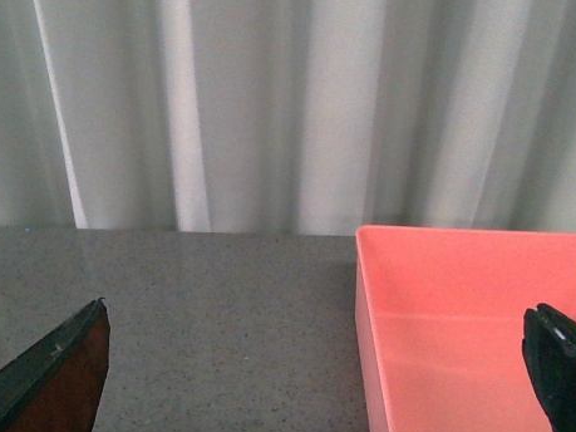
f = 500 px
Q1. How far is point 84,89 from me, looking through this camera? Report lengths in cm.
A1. Around 56.4 cm

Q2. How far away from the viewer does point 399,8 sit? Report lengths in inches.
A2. Around 21.4 in

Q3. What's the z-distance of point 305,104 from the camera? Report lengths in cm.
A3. Around 59.4 cm

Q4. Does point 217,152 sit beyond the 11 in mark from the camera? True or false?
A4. True

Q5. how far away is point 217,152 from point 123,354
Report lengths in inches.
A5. Around 10.1 in

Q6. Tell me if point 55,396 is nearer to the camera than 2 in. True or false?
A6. False

